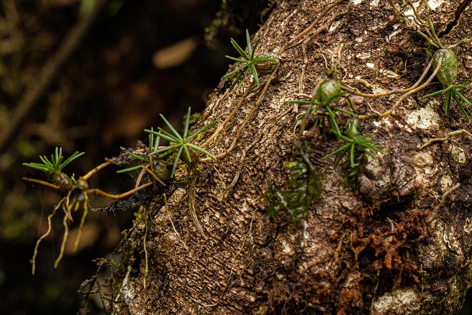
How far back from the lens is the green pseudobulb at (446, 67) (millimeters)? 104 mm.
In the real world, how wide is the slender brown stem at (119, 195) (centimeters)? 0.1 cm.
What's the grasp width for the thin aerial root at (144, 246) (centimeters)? 0.1 cm.
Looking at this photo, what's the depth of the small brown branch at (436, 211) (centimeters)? 9.7 cm.
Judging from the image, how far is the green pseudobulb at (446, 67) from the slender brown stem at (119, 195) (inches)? 3.7 in.
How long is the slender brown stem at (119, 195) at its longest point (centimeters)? 1.7 cm.
